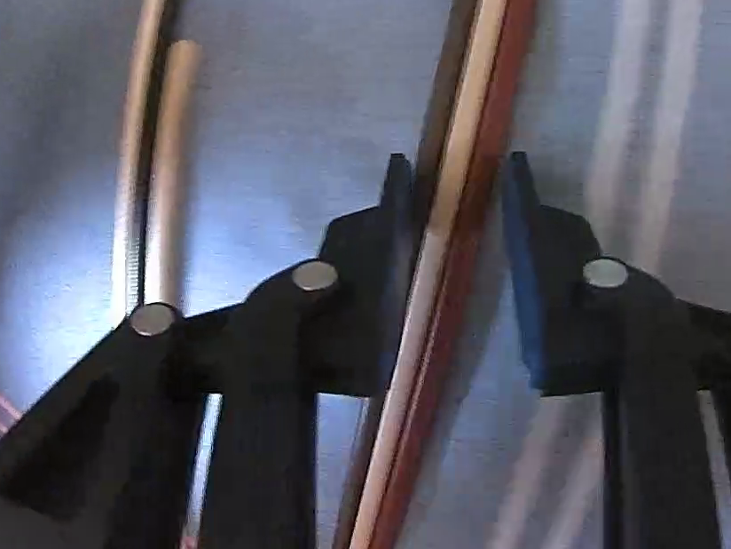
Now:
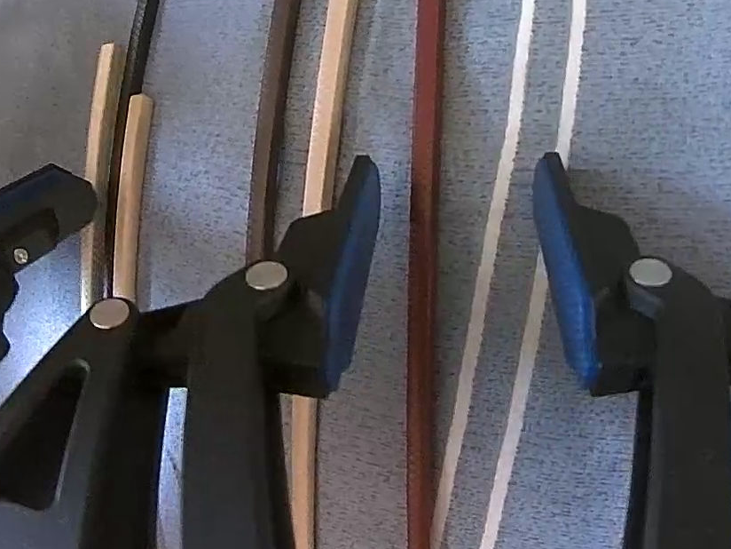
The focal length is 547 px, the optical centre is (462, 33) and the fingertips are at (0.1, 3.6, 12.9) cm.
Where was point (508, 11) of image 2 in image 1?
out of view
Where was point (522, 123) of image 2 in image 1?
[621, 88]
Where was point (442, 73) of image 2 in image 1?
[536, 30]
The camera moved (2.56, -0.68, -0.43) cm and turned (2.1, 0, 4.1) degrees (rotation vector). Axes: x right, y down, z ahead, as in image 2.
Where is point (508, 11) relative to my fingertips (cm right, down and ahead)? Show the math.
In image 1: out of view, so can't triangulate
Depth ≈ 14.3 cm
Right of the camera = (x − centre x) × depth ÷ focal length = (508 − 462) × 14.3 ÷ 547 = 1.2 cm
Down from the camera = (y − centre y) × depth ÷ focal length = (11 − 33) × 14.3 ÷ 547 = -0.6 cm
Offset = (right, down, depth) − fingertips = (1.2, -0.6, 14.3) − (0.1, 3.6, 12.9) = (1.1, -4.2, 1.4) cm
If I closed now, would that point be between the fingertips? no
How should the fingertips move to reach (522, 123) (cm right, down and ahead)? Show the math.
In image 1: (621, 88)
Lens distortion: small
With the camera's turn undone = (621, 88) rotated by (-2.1, 0, -4.1) degrees = (626, 97)
Shift in x = 626 − 522 = 104 px
Pixels from centre = 626 − 462 = 164 px
Depth = (focal length × move right − pixels from centre × move ahead) ÷ shift = (547 × 2.56 − 164 × (-0.43)) ÷ 104 = (1400.32 − (-70.52)) ÷ 104 = 1470.84 ÷ 104 = 14.1 cm
Right of the camera = (x − centre x) × depth ÷ focal length = (522 − 462) × 14.1 ÷ 547 = 1.5 cm
Down from the camera = (y − centre y) × depth ÷ focal length = (123 − 33) × 14.1 ÷ 547 = 2.3 cm
Offset = (right, down, depth) − fingertips = (1.5, 2.3, 14.1) − (0.1, 3.6, 12.9) = (1.4, -1.3, 1.2) cm
If I closed now, would that point be between the fingertips? maybe
